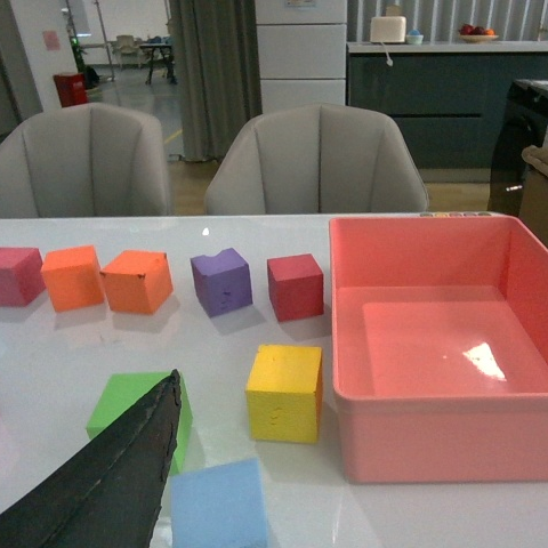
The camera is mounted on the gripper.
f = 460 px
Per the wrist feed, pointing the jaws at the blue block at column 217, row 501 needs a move down.
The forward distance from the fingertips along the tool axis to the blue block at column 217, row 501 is 10.3 centimetres.
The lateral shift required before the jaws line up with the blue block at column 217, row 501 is 7.0 centimetres left.
